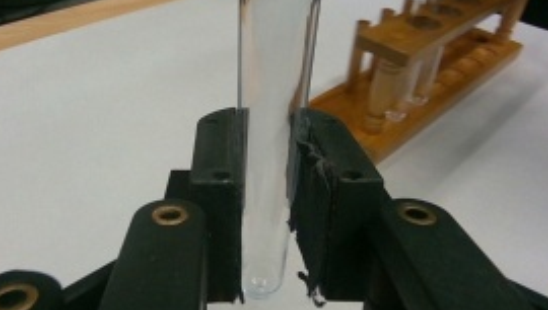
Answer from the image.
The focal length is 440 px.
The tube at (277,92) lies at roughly 7.3 centimeters from the camera.
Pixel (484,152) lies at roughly 33.1 centimeters from the camera.
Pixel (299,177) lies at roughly 9.0 centimeters from the camera.
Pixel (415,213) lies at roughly 7.7 centimeters from the camera.
